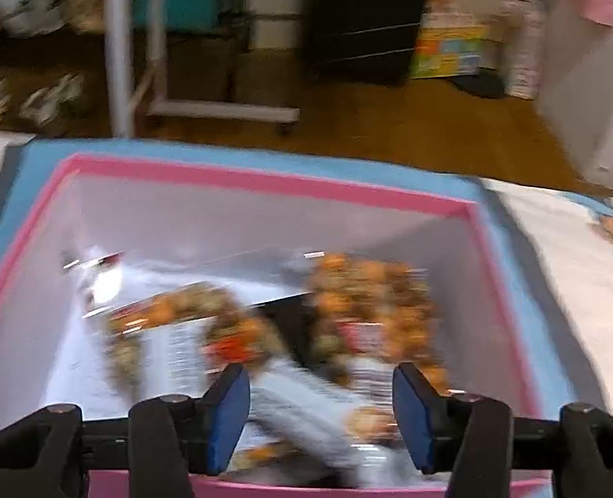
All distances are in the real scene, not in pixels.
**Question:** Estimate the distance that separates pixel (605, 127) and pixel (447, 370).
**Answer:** 129.0cm or so.

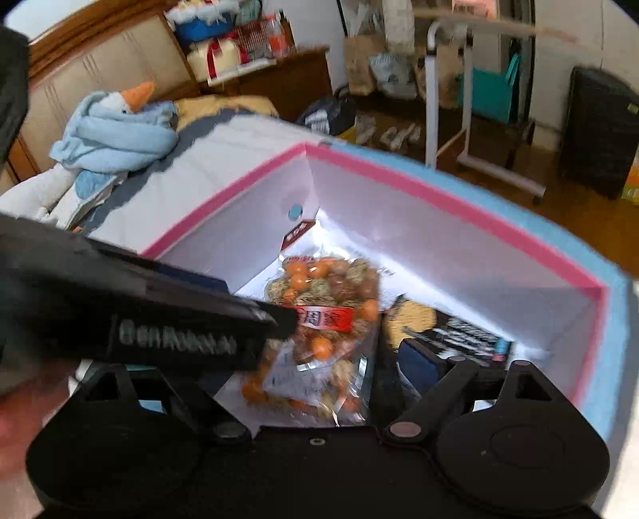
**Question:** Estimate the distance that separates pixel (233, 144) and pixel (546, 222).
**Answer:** 57.7cm or so.

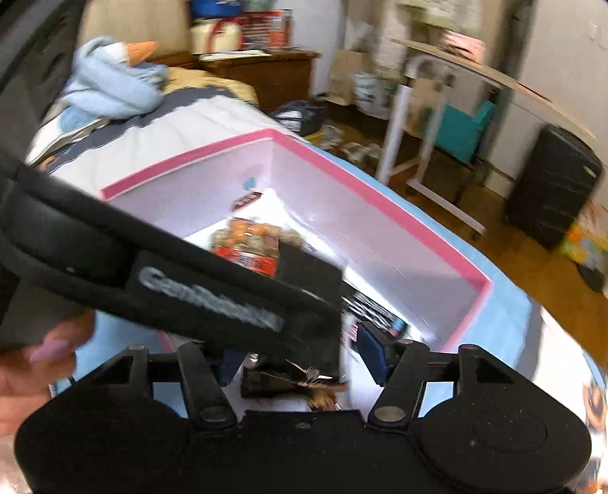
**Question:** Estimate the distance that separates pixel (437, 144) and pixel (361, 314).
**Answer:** 115.9cm or so.

